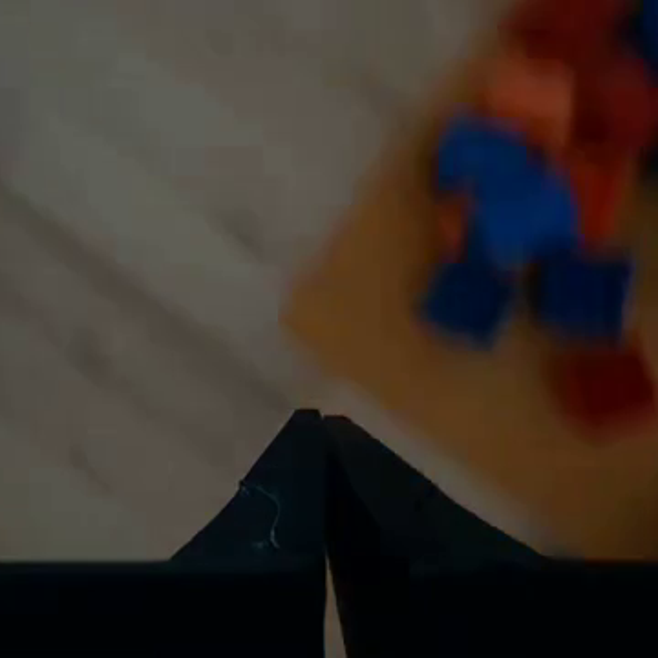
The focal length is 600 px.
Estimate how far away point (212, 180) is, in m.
0.27
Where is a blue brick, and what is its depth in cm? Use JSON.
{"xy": [472, 293], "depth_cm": 24.0}
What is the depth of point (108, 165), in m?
0.28
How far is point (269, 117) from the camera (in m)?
0.27
